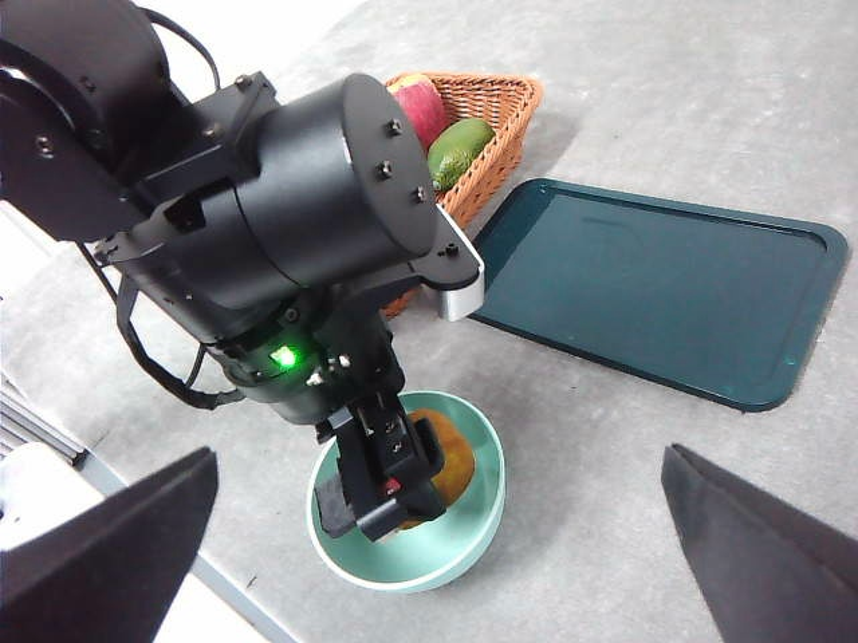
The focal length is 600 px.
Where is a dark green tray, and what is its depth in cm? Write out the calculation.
Pixel: (656, 290)
Edge pixels: (487, 221), (821, 330)
Span in the image = √((821 - 487)² + (330 - 221)²) = 351 px
Actual span ≈ 27.0 cm
Depth = focal length × actual span / span in the image = 600 × 27.0 / 351 = 46.2 cm
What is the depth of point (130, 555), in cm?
9.4
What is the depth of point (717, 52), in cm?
61.0
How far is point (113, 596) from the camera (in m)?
0.090
